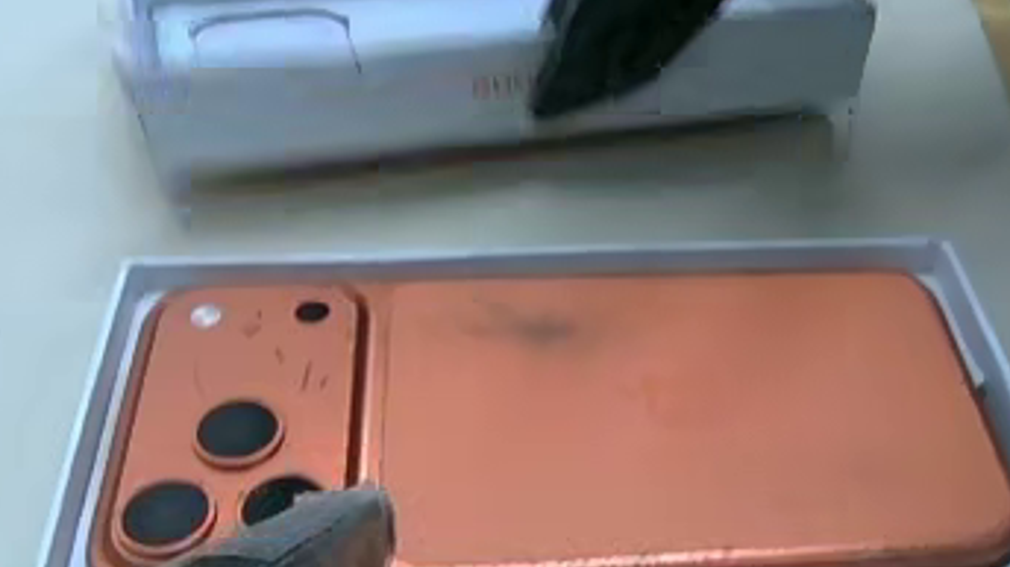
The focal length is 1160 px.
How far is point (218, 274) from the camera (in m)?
0.236
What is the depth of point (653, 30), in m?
0.262
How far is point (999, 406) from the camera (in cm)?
23.1
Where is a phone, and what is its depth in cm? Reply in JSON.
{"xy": [709, 430], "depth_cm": 21.7}
